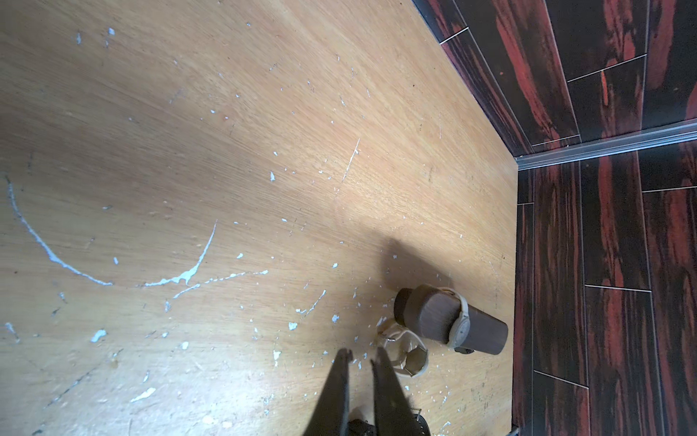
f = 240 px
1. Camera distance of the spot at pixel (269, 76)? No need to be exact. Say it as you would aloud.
Twenty-three centimetres
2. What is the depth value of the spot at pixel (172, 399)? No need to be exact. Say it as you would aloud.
Seventeen centimetres
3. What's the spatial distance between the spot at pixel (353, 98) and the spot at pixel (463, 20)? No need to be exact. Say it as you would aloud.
Thirty-two centimetres
